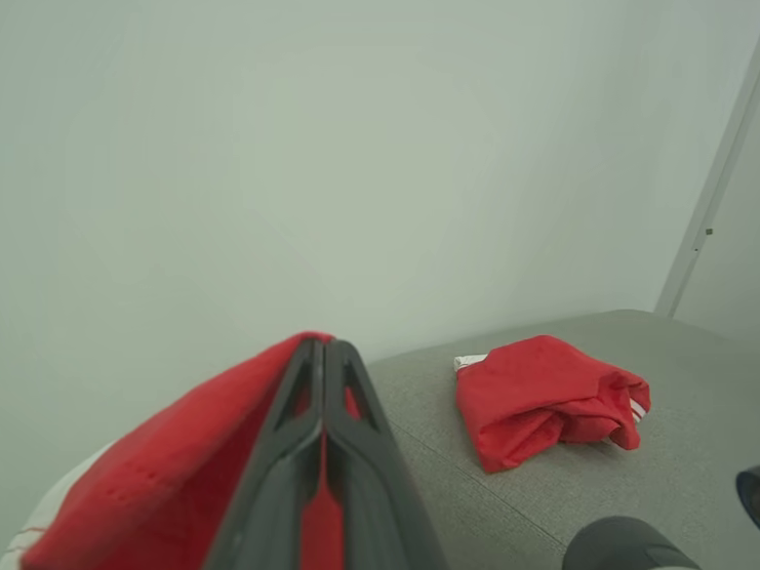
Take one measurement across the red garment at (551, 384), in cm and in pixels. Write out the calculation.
Physical span ≈ 12.2 cm
Edge pixels: (543, 335), (560, 440)
Apparent span = √((560 - 543)² + (440 - 335)²) = 106 px
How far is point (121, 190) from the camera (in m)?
0.476
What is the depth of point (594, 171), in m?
1.016
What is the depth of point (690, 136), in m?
1.228
